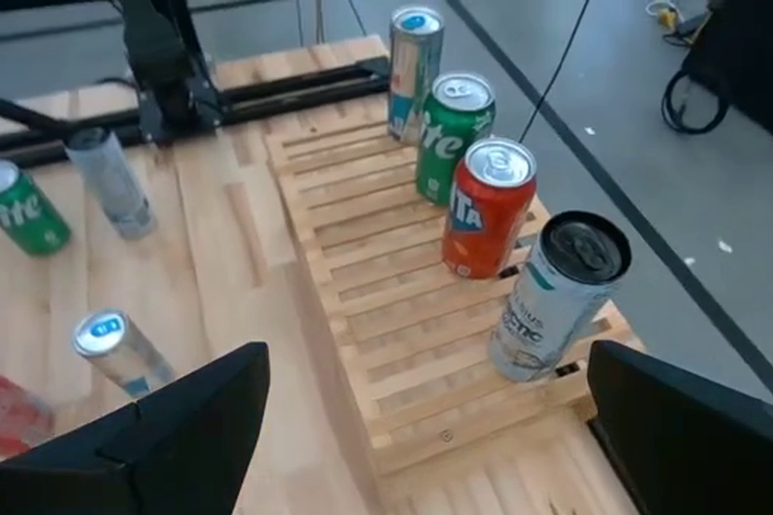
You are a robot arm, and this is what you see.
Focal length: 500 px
Input: Coming at the orange can located at (494, 175) from the side nearest the gripper: is that from the right or left in the image?
Options: left | right
Output: left
Input: Excluding the object nearer the left edge of the view, which one remains, the silver can located at (112, 345) or the orange can located at (494, 175)?
Options: the silver can | the orange can
Output: the orange can
Input: In the camera image, with column numbers increasing rightward, does the silver can located at (112, 345) have a larger or smaller column number than the gripper?
Options: larger | smaller
Output: smaller
